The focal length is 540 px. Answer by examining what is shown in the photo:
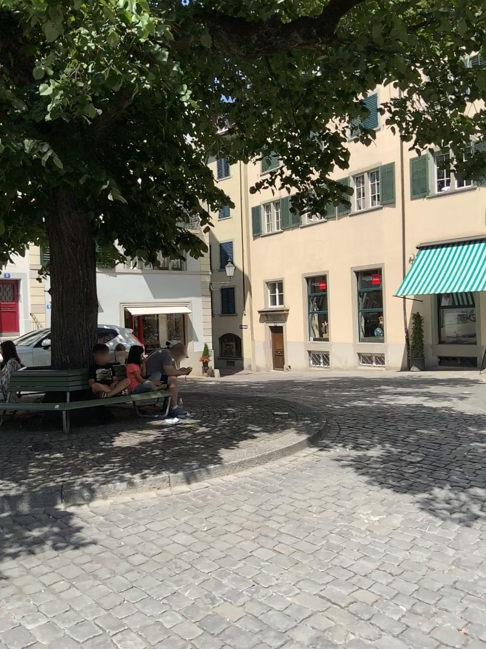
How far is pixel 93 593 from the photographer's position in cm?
283

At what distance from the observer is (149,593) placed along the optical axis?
9.25 feet

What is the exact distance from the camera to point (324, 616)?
2.61 m

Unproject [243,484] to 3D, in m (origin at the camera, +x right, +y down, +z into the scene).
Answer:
(-0.01, 1.31, 4.39)

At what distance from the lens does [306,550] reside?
3254 millimetres

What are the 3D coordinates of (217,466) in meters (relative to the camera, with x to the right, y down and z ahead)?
(-0.24, 1.30, 4.88)

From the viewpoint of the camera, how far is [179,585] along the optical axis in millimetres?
2885

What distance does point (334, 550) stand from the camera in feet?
10.7

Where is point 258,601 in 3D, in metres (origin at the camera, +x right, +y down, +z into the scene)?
(0.07, 1.40, 2.73)

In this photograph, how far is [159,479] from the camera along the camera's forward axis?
4.54 metres

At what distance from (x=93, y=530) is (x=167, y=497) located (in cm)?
67

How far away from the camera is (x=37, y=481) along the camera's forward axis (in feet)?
14.9

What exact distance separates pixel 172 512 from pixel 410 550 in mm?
1628

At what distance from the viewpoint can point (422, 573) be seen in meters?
2.99
